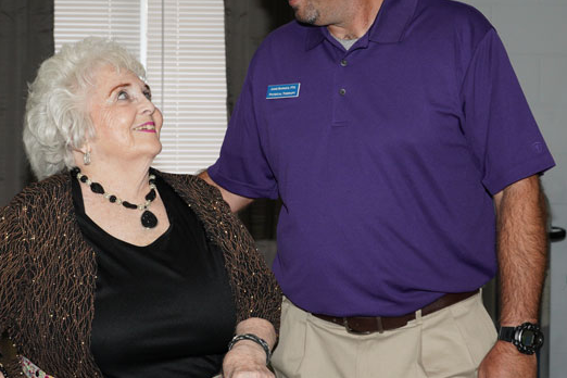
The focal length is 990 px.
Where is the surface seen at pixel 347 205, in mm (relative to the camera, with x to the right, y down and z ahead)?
(127, 34, 1982)

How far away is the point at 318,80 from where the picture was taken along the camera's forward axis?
6.81 ft

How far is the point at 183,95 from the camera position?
4.94 m

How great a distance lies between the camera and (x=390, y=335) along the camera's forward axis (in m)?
1.99

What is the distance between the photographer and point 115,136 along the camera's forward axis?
2.03 meters

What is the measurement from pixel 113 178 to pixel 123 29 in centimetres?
304

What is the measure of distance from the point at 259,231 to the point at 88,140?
2750mm

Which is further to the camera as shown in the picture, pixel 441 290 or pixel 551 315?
pixel 551 315

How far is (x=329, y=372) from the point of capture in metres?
2.05

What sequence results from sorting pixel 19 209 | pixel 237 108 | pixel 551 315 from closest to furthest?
pixel 19 209
pixel 237 108
pixel 551 315

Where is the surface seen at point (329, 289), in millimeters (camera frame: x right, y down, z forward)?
(94, 204, 2008)

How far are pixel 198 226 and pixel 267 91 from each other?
1.11ft

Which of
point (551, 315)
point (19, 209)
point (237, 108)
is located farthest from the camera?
point (551, 315)

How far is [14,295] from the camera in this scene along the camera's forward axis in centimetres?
186

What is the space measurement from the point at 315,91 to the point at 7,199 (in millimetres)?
3036

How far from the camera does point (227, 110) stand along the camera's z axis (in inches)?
194

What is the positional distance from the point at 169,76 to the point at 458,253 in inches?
124

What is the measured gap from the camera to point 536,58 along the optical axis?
494cm

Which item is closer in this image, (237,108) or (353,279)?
(353,279)

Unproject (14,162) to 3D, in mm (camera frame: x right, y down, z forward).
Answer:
(-1271, -125, 4732)

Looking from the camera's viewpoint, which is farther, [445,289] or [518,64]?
[518,64]

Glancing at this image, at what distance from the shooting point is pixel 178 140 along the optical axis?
4941 mm

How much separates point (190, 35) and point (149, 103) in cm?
289
